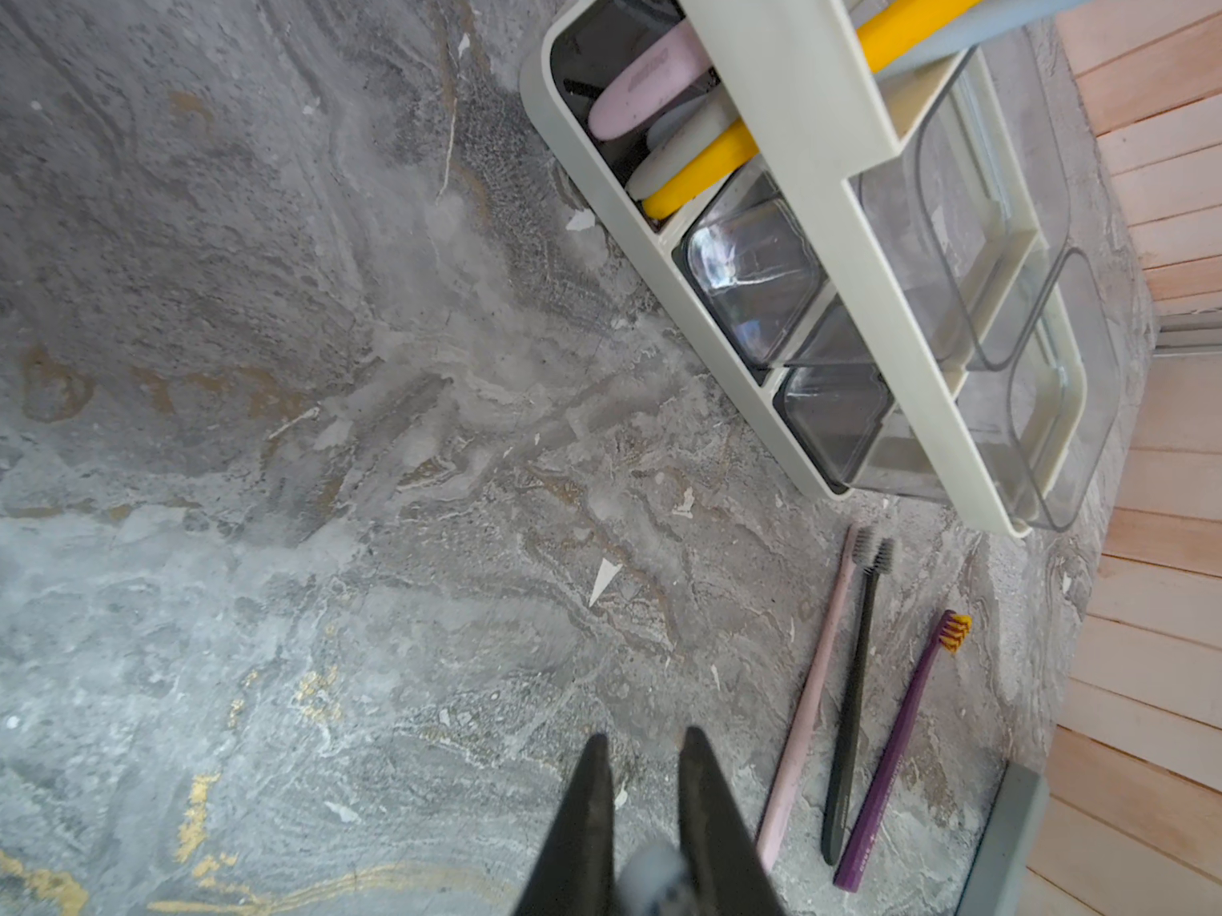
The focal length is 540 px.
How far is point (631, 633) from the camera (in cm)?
22.9
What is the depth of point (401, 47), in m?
0.165
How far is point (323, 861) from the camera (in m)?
0.170
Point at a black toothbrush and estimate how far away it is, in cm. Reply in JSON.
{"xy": [838, 797], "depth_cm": 31.0}
